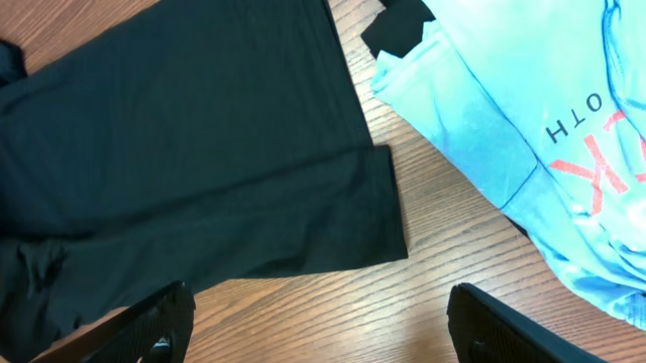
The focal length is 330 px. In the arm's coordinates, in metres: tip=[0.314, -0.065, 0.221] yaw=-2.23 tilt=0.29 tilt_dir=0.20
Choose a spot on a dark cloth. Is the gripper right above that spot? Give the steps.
Dark cloth: pixel (196, 171)
Spot straight below the gripper: (373, 160)
Gap right in the image ≈ -0.192 m
Gap up in the image ≈ -0.022 m
Image right, in the arm's axes = (cos(yaw), sin(yaw)) = (cos(-2.23), sin(-2.23)) = (-0.612, -0.790)
Image up, in the arm's axes = (-sin(yaw), cos(yaw)) = (0.790, -0.612)
Move = gap right · image right + gap up · image up = -0.192 · (-0.612, -0.790) + (-0.022) · (0.790, -0.612) = (0.100, 0.165) m
Target = tip + move = (0.314, -0.065) + (0.100, 0.165) = (0.414, 0.100) m
Length of the move = √(0.100² + 0.165²) = 0.193 m
Lined up (within 0.02 m)? 0.193 ≥ 0.02, so no
